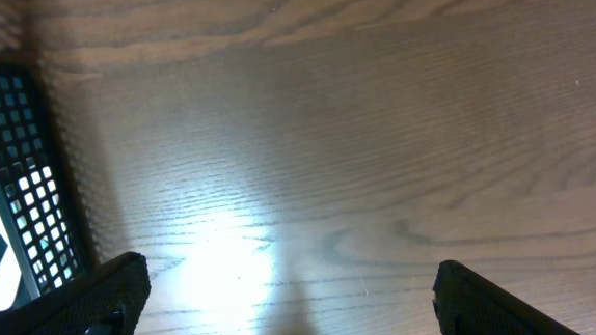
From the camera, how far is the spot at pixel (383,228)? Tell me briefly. The distance between the lens and the spot at pixel (383,228) is 335 mm.
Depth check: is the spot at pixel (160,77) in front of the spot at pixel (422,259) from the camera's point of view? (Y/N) Y
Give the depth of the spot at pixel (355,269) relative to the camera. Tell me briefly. The spot at pixel (355,269) has a depth from the camera of 346 mm.
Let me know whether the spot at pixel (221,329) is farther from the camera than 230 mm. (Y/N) Y
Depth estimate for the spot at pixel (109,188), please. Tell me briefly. Looking through the camera, the spot at pixel (109,188) is about 305 mm away.
